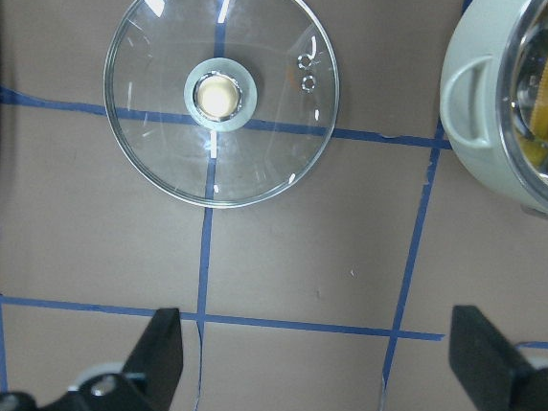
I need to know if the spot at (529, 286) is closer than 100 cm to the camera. Yes.
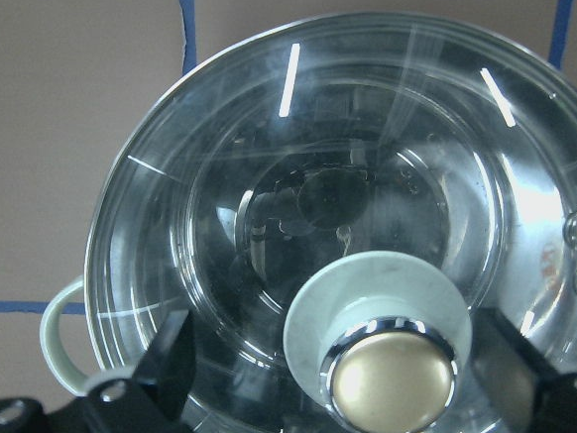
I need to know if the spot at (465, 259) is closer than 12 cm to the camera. No.
